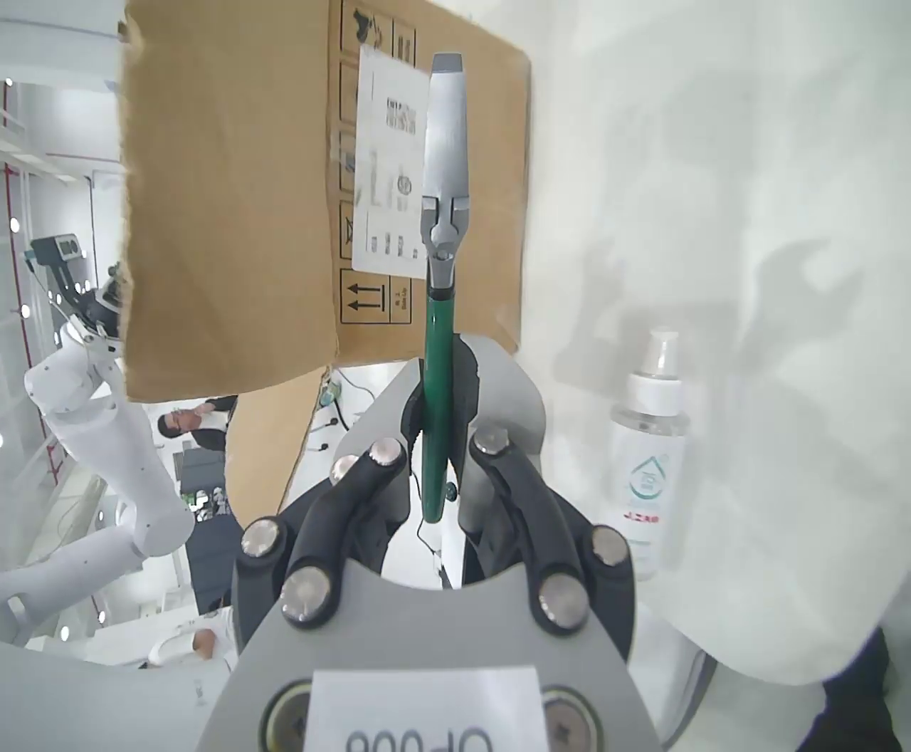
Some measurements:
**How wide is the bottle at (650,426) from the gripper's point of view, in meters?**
I'd put it at 0.035 m.

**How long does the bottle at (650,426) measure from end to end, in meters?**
I make the bottle at (650,426) about 0.146 m.

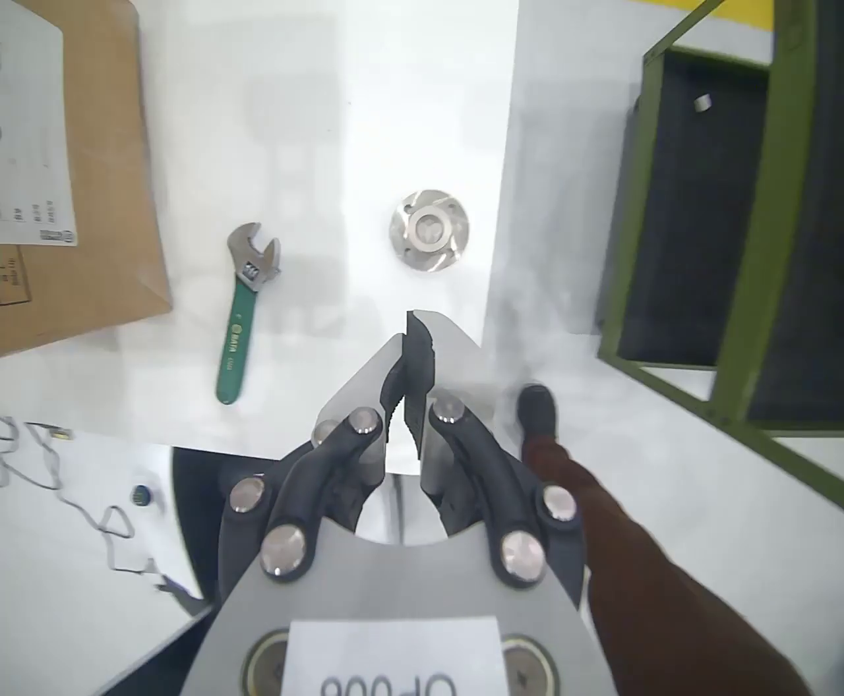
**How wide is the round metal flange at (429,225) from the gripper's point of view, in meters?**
I'd put it at 0.057 m.

